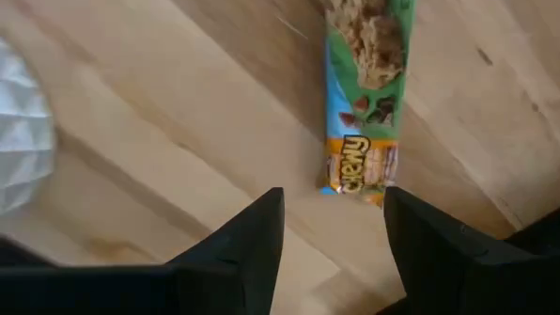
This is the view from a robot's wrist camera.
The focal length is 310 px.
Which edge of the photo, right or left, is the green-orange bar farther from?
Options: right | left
left
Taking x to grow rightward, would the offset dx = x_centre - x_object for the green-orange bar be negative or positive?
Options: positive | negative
negative
